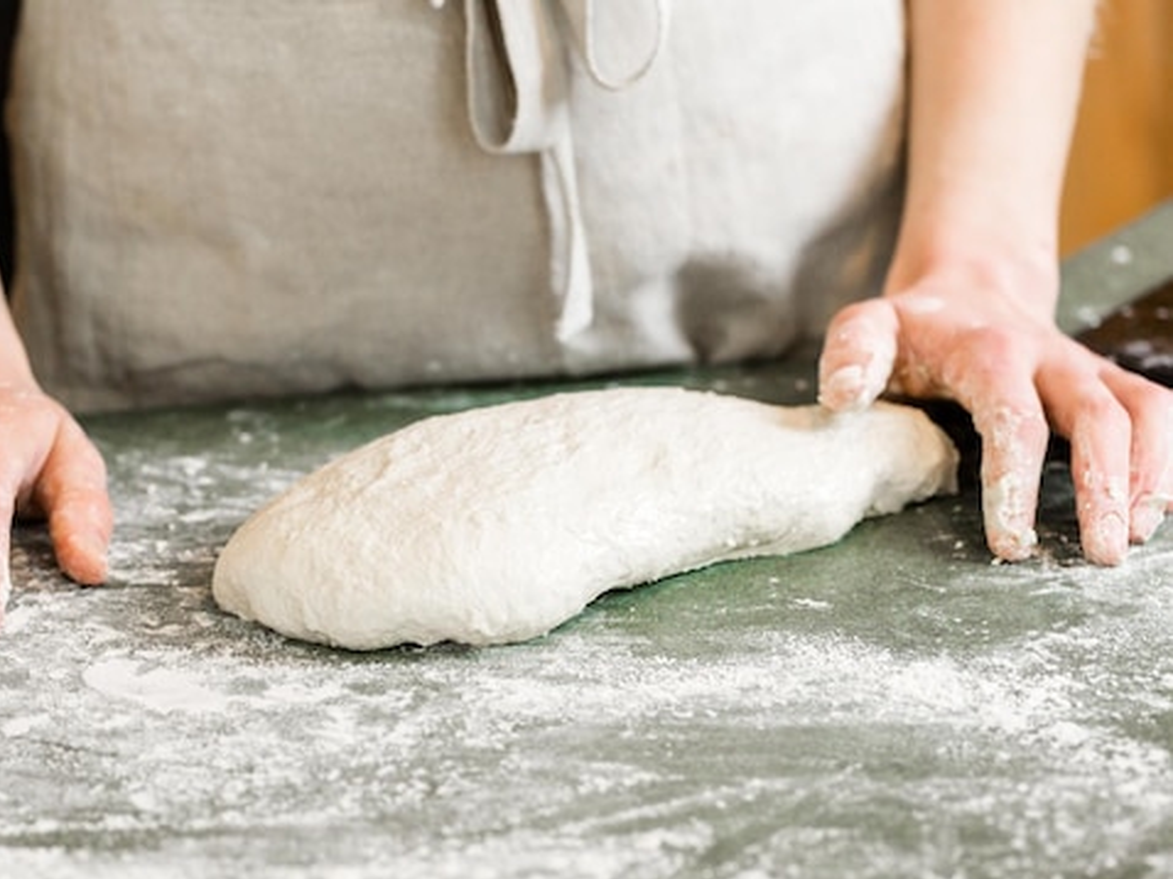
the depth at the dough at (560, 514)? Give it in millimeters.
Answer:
1209 millimeters
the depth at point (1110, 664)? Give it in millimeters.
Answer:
1132 millimeters
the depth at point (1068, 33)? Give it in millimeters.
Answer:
1495 millimeters
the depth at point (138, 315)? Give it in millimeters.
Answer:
1530 millimeters
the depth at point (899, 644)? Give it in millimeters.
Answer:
1156 millimeters
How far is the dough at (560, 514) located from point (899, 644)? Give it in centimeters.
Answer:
16.2 centimeters
